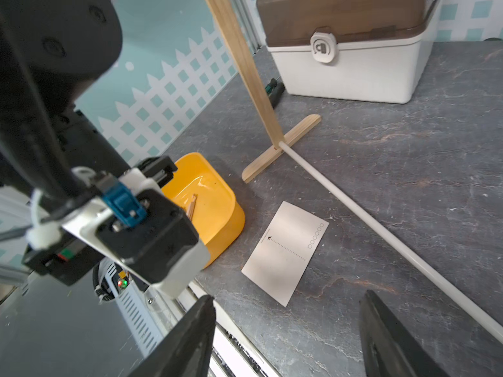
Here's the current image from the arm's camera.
required lateral move for the white rod	Right
the wooden post at x=270, y=122 left-right relation to gripper	Left
the white rod vert. offset from the gripper's centerline, wrist cam	Down by 0.14 m
the white rod along-axis offset from fingertips	0.08 m
fingers to the wooden post at x=270, y=122 forward along the gripper's axis	0.39 m
